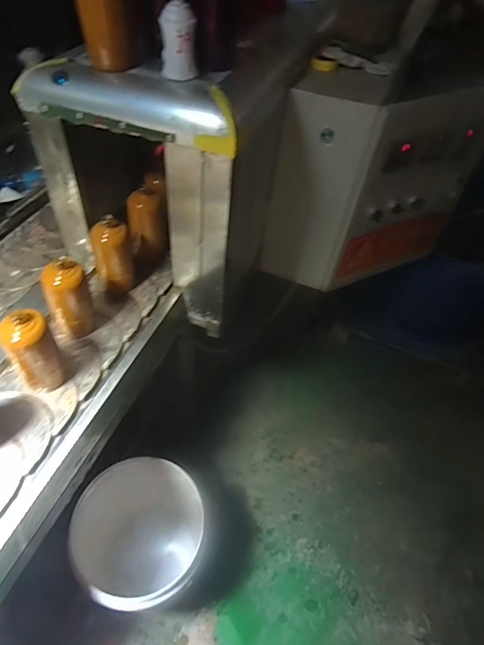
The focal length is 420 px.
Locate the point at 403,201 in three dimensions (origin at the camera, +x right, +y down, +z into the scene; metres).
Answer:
(0.381, -0.287, 1.009)

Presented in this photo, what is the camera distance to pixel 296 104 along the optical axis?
2.732ft

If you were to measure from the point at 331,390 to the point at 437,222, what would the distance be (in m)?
0.716

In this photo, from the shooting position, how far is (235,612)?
3.799ft

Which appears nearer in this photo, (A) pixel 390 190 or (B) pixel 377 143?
(B) pixel 377 143

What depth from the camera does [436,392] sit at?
58.78 inches

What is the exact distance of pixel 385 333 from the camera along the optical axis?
62.93 inches

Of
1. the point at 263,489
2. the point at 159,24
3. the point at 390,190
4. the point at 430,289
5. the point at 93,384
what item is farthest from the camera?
the point at 430,289

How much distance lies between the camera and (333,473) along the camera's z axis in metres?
1.467

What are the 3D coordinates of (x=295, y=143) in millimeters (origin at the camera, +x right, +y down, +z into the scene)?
(113, -383, 894)

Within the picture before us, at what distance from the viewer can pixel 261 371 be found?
63.52 inches

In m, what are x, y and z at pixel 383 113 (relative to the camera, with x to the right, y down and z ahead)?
(0.268, -0.396, 0.800)

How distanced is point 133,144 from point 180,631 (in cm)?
123.6

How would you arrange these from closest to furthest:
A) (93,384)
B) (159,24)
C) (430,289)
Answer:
(159,24) → (93,384) → (430,289)

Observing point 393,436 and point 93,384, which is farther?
point 393,436

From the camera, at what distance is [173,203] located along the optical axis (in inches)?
31.39

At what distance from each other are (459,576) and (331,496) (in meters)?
0.382

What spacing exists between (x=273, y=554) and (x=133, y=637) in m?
0.423

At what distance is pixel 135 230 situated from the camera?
3.246ft

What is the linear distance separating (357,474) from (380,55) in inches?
48.56

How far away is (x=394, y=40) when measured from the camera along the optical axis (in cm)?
97.9

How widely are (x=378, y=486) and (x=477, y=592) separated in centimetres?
35.6

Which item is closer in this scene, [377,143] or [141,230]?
[377,143]
